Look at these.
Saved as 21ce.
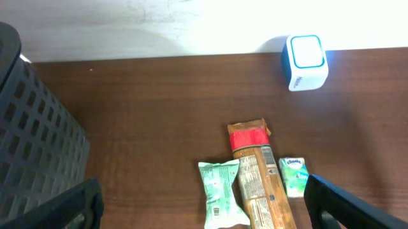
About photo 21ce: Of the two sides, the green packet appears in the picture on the right.
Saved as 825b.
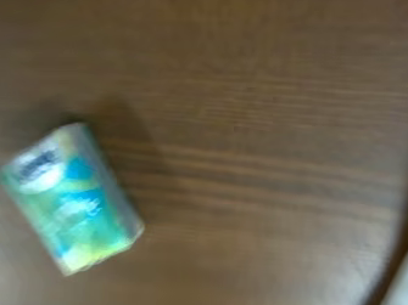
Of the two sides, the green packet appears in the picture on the left.
